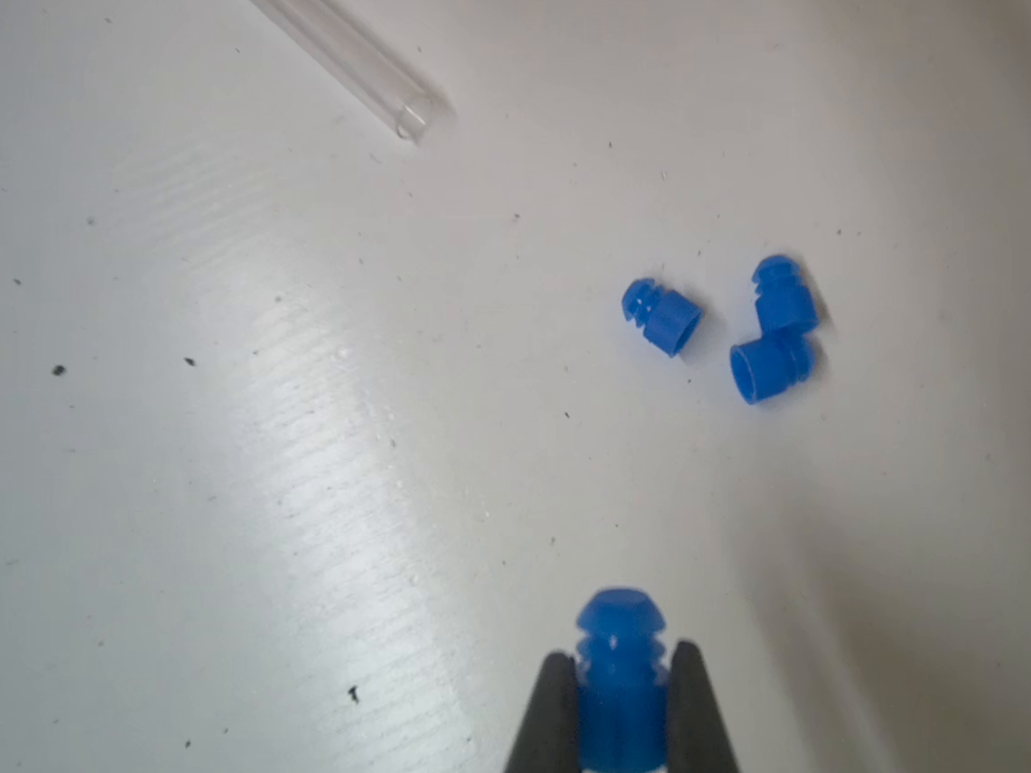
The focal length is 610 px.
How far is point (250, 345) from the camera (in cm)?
17.8
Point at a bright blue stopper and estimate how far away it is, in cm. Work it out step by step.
Pixel: (622, 676)
Edges: (578, 683), (666, 681)
Apparent size = √((666 − 578)² + (683 − 681)²) = 88 px
Actual size ≈ 1.2 cm
Distance from the camera = focal length × actual size ÷ apparent size = 610 × 1.2 ÷ 88 = 8.3 cm
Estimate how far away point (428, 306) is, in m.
0.178
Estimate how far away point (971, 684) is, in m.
0.160
